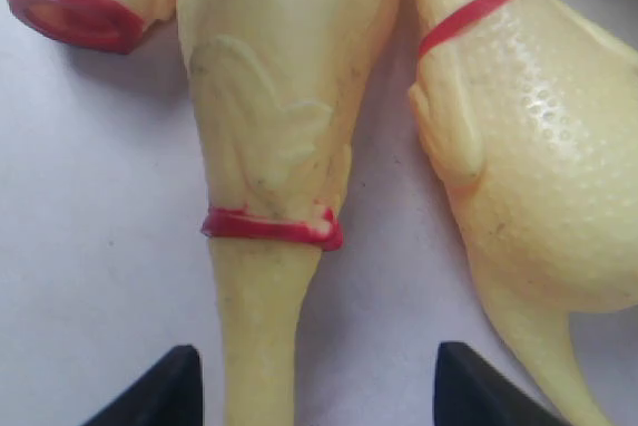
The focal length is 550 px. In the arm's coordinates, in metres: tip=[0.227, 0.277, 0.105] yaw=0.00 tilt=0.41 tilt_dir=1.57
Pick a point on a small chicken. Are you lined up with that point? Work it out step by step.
Small chicken: at (549, 137)
Going straight down, the gripper lands at: (313, 322)
Gap right in the picture: about 0.076 m
Gap up in the picture: about 0.068 m
Picture right, in the arm's axes = (cos(yaw), sin(yaw)) = (cos(0.00), sin(0.00)) = (1.000, 0.000)
Picture up, in the arm's axes = (-sin(yaw), cos(yaw)) = (0.000, 1.000)
Move = gap right * picture right + gap up * picture up = 0.076 * (1.000, 0.000) + 0.068 * (0.000, 1.000) = (0.076, 0.068) m
New position = tip + move = (0.227, 0.277) + (0.076, 0.068) = (0.303, 0.345) m
Distance to move = sqrt(0.076^2 + 0.068^2) = 0.102 m
Lined up (within 0.02 m)? 0.102 >= 0.02, so no
